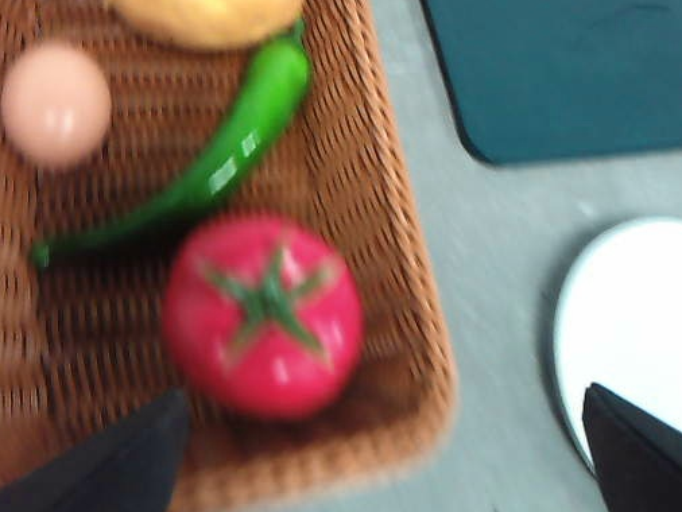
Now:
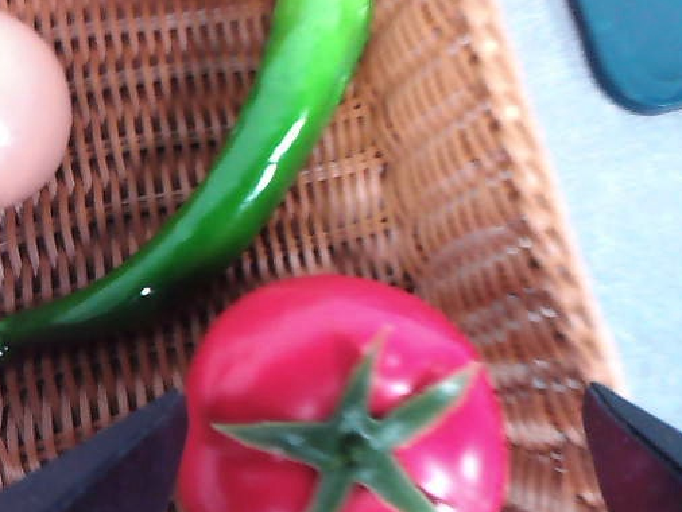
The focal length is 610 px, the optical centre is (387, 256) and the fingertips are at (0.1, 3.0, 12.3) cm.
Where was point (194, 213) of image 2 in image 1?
[180, 184]
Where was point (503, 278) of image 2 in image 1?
[377, 243]
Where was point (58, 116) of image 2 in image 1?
[101, 116]
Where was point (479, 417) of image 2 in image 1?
[345, 301]
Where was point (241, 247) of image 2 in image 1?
[210, 212]
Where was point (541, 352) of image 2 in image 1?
[398, 293]
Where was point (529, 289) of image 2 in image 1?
[391, 248]
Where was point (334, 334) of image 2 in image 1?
[266, 239]
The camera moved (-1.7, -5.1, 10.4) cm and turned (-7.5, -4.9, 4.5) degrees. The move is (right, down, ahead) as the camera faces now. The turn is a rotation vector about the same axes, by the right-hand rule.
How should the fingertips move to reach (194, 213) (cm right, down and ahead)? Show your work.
In image 1: (180, 184)
Lens distortion: small
With the camera's turn undone = (180, 184) rotated by (7.5, 4.9, -4.5) degrees = (225, 119)
Shift in y = 119 − 213 = -94 px
Pixels from centre = 119 − 256 = -137 px
Depth = (focal length × move down − pixels from centre × move ahead) / shift = (610 × (-5.1) − (-137) × 10.4) / (-94) = (-3111 − (-1424.8)) / (-94) = -1686.2 / (-94) = 17.9 cm
Right of the camera = (x − centre x) × depth / focal length = (194 − 387) × 17.9 / 610 = -5.7 cm
Down from the camera = (y − centre y) × depth / focal length = (213 − 256) × 17.9 / 610 = -1.3 cm
Offset = (right, down, depth) − fingertips = (-5.7, -1.3, 17.9) − (0.1, 3.0, 12.3) = (-5.8, -4.3, 5.6) cm
Would the fingertips close on that exact spot? no
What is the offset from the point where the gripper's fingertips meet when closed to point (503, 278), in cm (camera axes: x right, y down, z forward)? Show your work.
In image 1: (377, 243)
Lens distortion: small
With the camera's turn undone = (377, 243) rotated by (7.5, 4.9, -4.5) degrees = (425, 161)
Shift in y = 161 − 278 = -117 px
Pixels from centre = 161 − 256 = -95 px
Depth = (focal length × move down − pixels from centre × move ahead) / shift = (610 × (-5.1) − (-95) × 10.4) / (-117) = (-3111 − (-988)) / (-117) = -2123 / (-117) = 18.1 cm
Right of the camera = (x − centre x) × depth / focal length = (503 − 387) × 18.1 / 610 = 3.4 cm
Down from the camera = (y − centre y) × depth / focal length = (278 − 256) × 18.1 / 610 = 0.7 cm
Offset = (right, down, depth) − fingertips = (3.4, 0.7, 18.1) − (0.1, 3.0, 12.3) = (3.3, -2.3, 5.8) cm
Would the fingertips close on that exact spot? no
